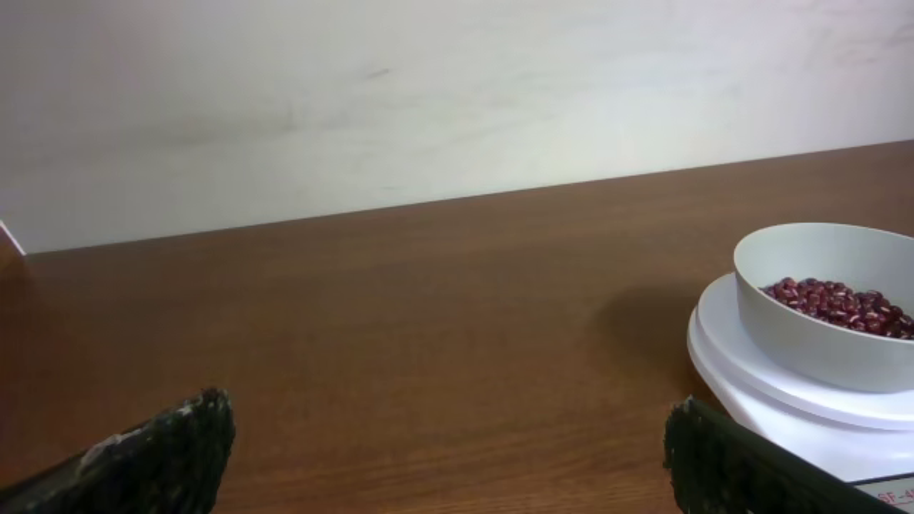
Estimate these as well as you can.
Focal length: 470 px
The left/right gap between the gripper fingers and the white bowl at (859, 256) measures 0.261 m right.
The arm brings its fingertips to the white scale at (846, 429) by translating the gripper 0.205 m right, 0.115 m down and 0.107 m forward.
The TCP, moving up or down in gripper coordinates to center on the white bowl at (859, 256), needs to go 0.058 m down.
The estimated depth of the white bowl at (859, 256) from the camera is 0.298 m.
